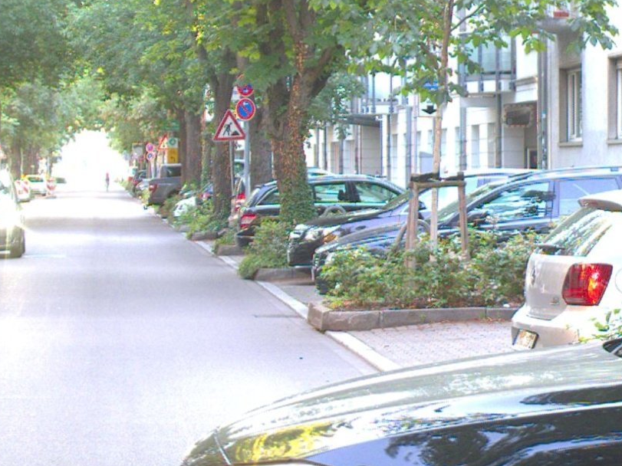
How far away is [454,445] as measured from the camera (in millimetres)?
7288

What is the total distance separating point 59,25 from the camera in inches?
3069

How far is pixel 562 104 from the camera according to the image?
189ft

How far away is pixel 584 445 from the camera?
7185 millimetres

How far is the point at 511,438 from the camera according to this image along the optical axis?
23.8ft

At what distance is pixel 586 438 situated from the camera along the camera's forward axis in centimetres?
719

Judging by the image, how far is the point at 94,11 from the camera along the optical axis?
79.2 m

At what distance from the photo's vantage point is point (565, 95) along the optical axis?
5234 centimetres
